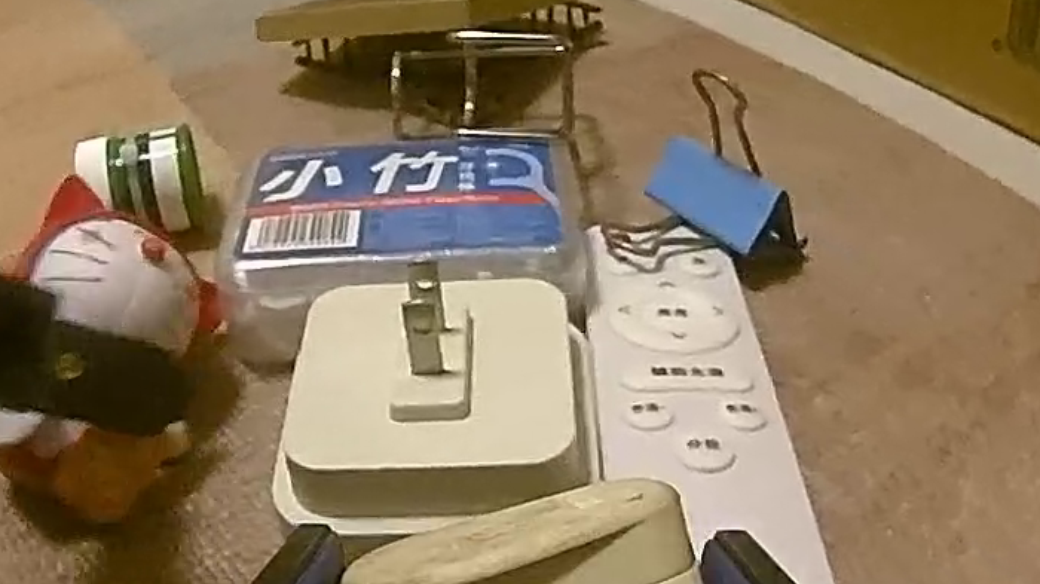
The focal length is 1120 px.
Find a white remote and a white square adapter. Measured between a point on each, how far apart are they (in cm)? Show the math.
White remote: at (687, 401), depth ≈ 22.8 cm
White square adapter: at (439, 401), depth ≈ 20.9 cm
Offset across the image ≈ 5.0 cm
Depth offset = 22.8 - 20.9 = 1.9 cm
Straight-line distance = √(offset across the image² + depth offset²) = √(5.0² + 1.9²) = 5.3 cm
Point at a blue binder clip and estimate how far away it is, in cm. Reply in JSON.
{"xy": [728, 201], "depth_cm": 28.2}
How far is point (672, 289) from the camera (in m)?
0.264
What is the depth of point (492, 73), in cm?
38.3
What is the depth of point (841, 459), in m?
0.232
